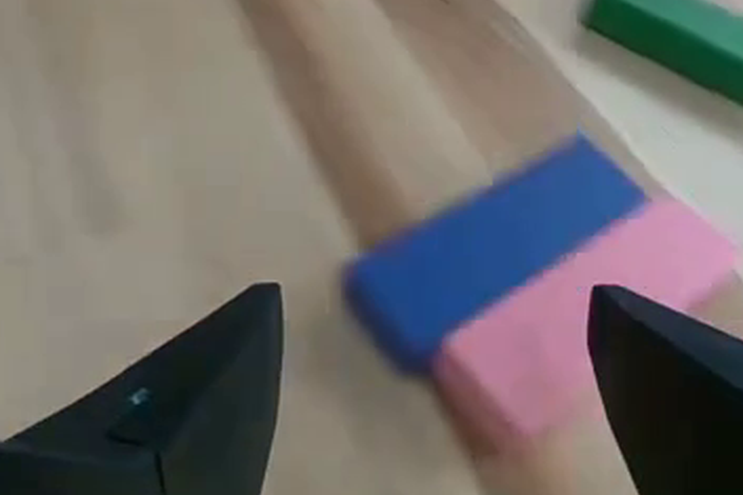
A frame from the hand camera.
The end effector reaches the green block at (733, 55) with its fingertips after moving 9.3 centimetres right, 2.2 centimetres up and 11.4 centimetres forward.
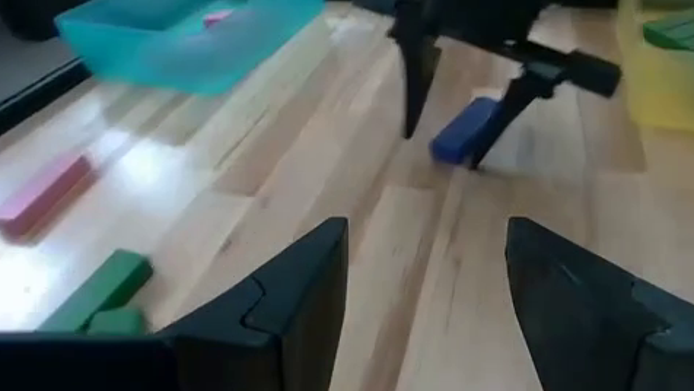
The end effector reaches the green block at (118, 321) with its fingertips after moving 15.0 centimetres left, 10.6 centimetres down and 10.1 centimetres forward.
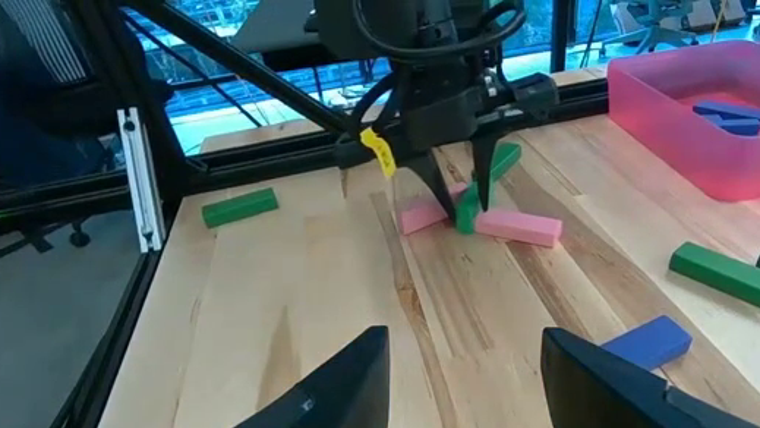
The end effector reaches the blue block at (652, 345) with its fingertips after moving 12.7 centimetres right, 9.7 centimetres down and 16.7 centimetres forward.
